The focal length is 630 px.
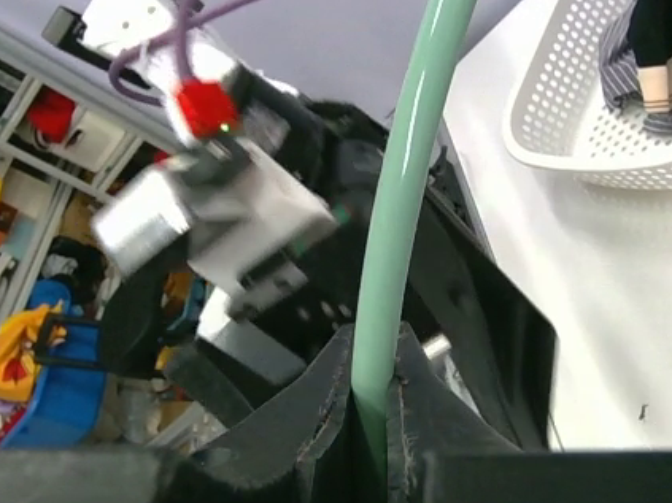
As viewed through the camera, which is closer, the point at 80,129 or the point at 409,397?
the point at 409,397

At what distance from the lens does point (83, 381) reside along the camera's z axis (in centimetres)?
191.1

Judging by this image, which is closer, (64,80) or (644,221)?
(644,221)

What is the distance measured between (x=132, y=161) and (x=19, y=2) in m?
1.815

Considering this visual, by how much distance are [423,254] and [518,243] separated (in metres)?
0.409

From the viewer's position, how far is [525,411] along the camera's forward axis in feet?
0.737

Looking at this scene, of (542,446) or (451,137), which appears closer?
(542,446)

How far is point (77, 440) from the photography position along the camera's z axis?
1.874 metres

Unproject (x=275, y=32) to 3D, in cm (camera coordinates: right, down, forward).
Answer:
(-7.8, -29.1, 84.4)

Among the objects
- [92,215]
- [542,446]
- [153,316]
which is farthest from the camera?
[92,215]

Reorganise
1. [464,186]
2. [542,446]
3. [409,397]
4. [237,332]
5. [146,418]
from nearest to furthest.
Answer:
[409,397], [542,446], [237,332], [464,186], [146,418]

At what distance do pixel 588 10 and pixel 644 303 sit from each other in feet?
0.995

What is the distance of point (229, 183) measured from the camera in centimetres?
23.6

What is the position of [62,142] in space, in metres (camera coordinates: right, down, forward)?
(-0.978, -0.395, 2.361)

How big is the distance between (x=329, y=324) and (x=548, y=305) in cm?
32.8

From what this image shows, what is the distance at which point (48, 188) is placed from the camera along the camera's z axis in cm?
258.6

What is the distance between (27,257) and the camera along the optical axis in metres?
2.348

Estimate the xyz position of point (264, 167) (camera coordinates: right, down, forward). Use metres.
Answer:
(-0.027, -0.033, 0.248)

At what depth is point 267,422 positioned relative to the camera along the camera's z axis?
88 mm

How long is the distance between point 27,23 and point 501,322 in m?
0.760

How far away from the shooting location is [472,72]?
81.4 cm

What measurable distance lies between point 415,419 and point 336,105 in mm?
321

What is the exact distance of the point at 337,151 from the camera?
33.4 cm
